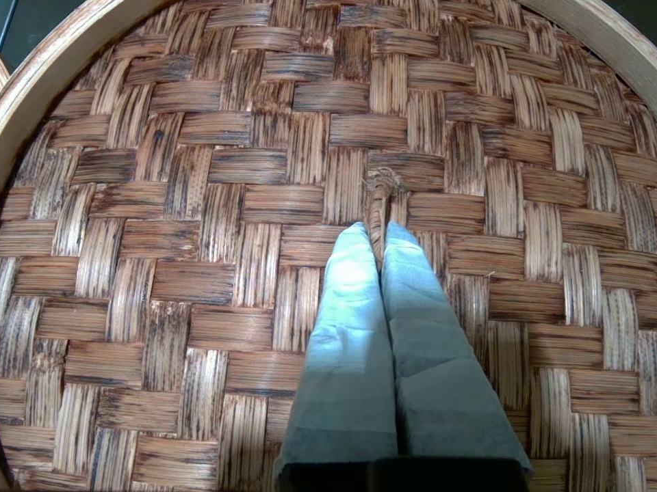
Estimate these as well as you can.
Find the depth of the surface at (143, 283). Measure in m. Answer in JSON.

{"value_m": 0.166}

quick q: the surface at (59, 107) under 0.4 m from the cam? Answer in JSON.

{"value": true}

Give me the range from the camera to the surface at (519, 132). Measure in m. Answer in JSON.

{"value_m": 0.179}

What depth does the camera see the surface at (183, 169) at (m)? Answer in JSON.

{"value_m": 0.177}

is the camera less than 0.1 m away from the surface at (166, 88)
Answer in JSON.

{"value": false}

How far from the surface at (528, 46) is the surface at (337, 118) (m)? Answer in JSON.

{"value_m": 0.091}

